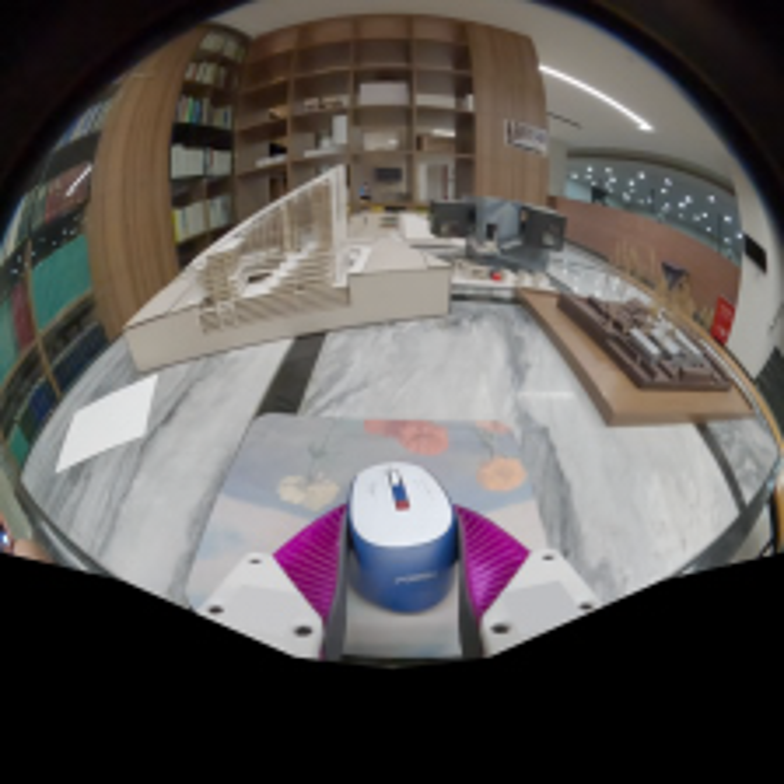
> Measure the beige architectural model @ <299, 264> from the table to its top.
As it sits, the beige architectural model @ <299, 264> is 212 mm tall.
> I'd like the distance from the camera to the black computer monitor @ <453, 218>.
The distance from the camera to the black computer monitor @ <453, 218> comes out to 659 mm.
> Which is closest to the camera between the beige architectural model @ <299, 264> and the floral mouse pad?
Of the beige architectural model @ <299, 264> and the floral mouse pad, the shallower in depth is the floral mouse pad.
